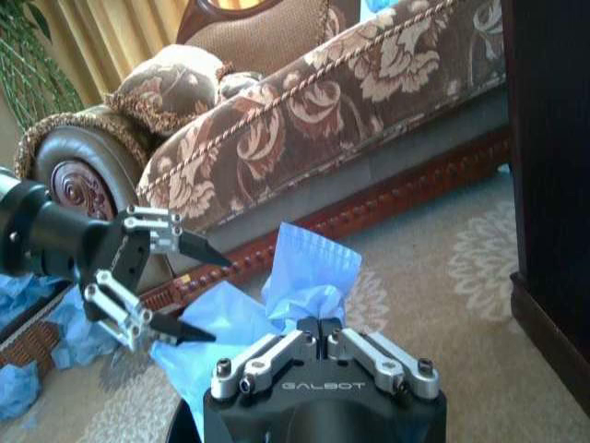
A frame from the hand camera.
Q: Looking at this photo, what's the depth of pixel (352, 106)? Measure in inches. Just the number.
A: 28.8
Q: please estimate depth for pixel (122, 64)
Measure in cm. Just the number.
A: 232.6
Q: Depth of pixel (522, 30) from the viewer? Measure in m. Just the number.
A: 0.407
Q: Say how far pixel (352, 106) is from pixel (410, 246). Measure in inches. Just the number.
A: 14.3
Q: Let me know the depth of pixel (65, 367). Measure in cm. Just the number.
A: 119.5
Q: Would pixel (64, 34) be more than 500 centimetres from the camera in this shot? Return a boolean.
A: false
